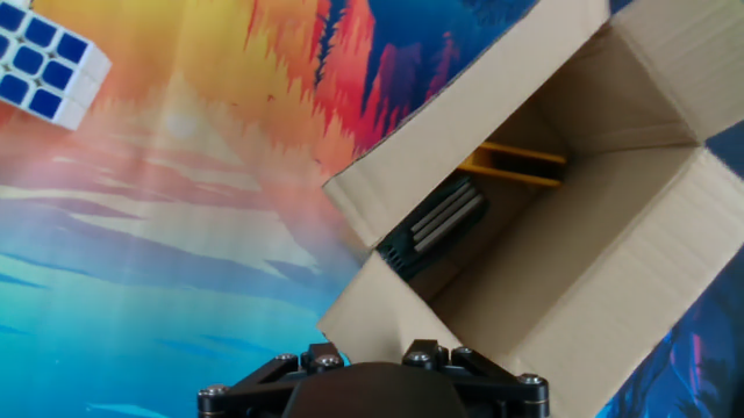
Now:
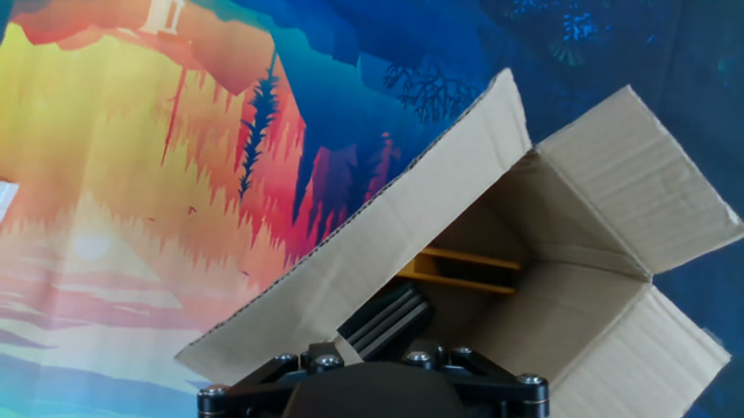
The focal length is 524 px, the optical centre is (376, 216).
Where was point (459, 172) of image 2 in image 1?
[556, 26]
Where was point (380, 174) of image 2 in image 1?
[441, 73]
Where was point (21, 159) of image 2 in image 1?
[113, 38]
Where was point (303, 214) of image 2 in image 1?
[371, 107]
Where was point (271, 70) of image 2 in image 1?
out of view
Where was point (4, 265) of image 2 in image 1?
[96, 139]
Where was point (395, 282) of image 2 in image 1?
[455, 176]
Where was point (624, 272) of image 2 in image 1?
[675, 143]
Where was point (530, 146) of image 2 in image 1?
[607, 18]
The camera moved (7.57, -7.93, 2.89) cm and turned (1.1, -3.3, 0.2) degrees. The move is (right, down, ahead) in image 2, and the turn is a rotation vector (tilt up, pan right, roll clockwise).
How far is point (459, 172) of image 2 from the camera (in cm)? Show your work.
Match in image 1: (556, 26)
Lens distortion: small
Corrected for the turn = (556, 26) rotated by (-1.1, 3.3, -0.2) degrees = (588, 33)
Disparity in y = 33 − 172 = -139 px
Pixels from centre = 33 − 216 = -183 px
Depth = (focal length × move down − pixels from centre × move ahead) / disparity = (524 × (-7.93) − (-183) × 2.89) / (-139) = (-4155.32 − (-528.87)) / (-139) = -3626.45 / (-139) = 26.1 cm
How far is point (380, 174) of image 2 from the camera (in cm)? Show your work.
Match in image 1: (441, 73)
Lens distortion: small
Corrected for the turn = (441, 73) rotated by (-1.1, 3.3, -0.2) degrees = (471, 82)
Disparity in y = 82 − 174 = -92 px
Pixels from centre = 82 − 216 = -134 px
Depth = (focal length × move down − pixels from centre × move ahead) / disparity = (524 × (-7.93) − (-134) × 2.89) / (-92) = (-4155.32 − (-387.26)) / (-92) = -3768.06 / (-92) = 41.0 cm
